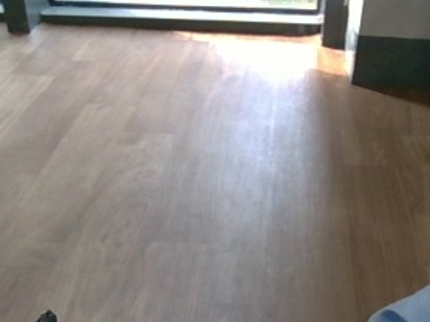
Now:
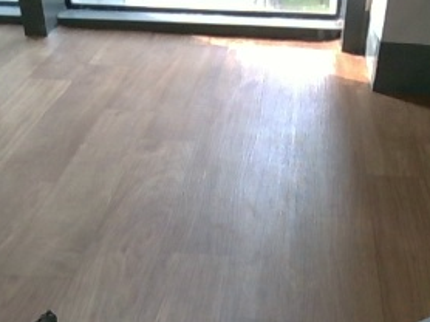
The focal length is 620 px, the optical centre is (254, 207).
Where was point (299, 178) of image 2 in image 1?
[277, 169]
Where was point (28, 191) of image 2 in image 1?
[10, 184]
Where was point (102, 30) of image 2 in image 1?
[85, 26]
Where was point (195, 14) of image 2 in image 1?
[177, 10]
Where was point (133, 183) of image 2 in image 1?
[114, 175]
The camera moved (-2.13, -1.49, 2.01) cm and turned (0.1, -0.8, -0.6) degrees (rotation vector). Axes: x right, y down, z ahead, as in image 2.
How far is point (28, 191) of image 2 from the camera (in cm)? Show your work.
In image 1: (10, 184)
Lens distortion: small
Corrected for the turn = (10, 184) rotated by (-0.1, 0.8, 0.6) degrees = (20, 183)
Shift in x = 20 - 28 = -8 px, too small to triangulate
Estimated depth ≈ 105.6 cm
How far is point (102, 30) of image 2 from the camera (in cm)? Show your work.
In image 1: (85, 26)
Lens distortion: small
Corrected for the turn = (85, 26) rotated by (-0.1, 0.8, 0.6) degrees = (96, 26)
Shift in x = 96 - 102 = -6 px, too small to triangulate
Estimated depth ≈ 179.8 cm
